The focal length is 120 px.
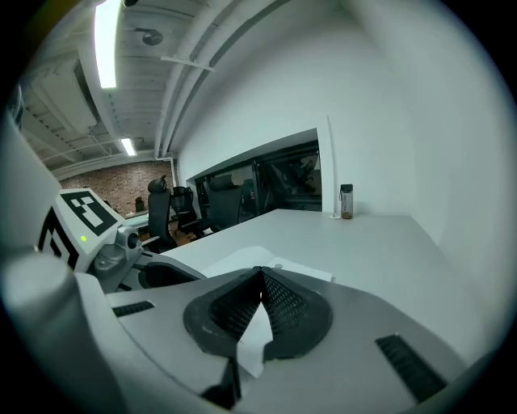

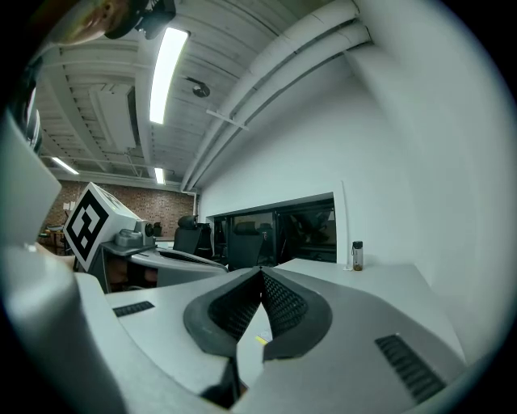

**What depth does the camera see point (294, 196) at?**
approximately 49.3 inches

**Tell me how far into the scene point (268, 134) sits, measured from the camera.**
approximately 66.1 inches

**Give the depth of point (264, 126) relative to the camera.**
approximately 69.9 inches

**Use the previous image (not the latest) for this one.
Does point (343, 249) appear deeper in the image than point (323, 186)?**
no

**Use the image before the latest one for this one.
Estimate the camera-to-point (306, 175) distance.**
approximately 46.9 inches

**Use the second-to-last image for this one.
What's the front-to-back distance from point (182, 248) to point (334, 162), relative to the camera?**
approximately 7.4 inches

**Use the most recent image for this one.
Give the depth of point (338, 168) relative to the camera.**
approximately 36.8 inches

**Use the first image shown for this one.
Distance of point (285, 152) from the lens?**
approximately 48.2 inches

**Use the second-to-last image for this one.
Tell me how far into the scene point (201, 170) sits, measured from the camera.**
approximately 84.8 inches

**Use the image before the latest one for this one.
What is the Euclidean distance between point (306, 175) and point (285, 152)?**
approximately 13.2 inches

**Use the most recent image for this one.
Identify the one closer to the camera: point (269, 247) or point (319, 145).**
point (319, 145)

